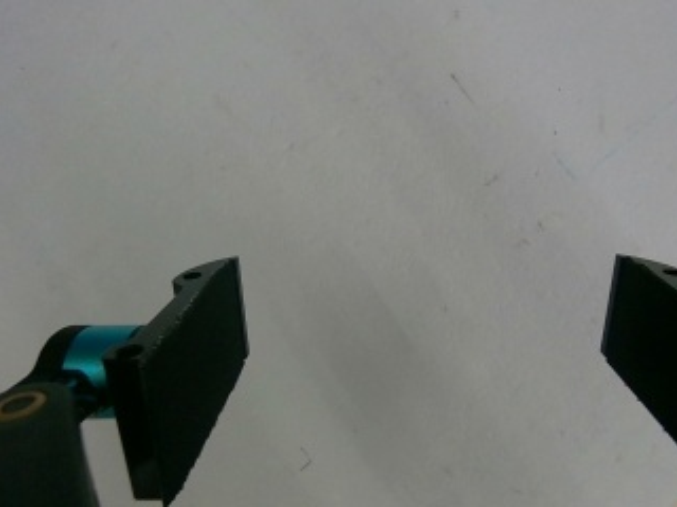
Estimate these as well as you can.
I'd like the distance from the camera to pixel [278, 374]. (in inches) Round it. 7 inches
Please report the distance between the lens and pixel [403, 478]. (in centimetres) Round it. 17 centimetres
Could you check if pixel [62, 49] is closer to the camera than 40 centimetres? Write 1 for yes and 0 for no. 1
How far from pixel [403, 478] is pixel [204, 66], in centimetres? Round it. 17 centimetres
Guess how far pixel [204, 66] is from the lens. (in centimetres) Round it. 18 centimetres
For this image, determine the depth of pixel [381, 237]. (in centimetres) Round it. 18 centimetres
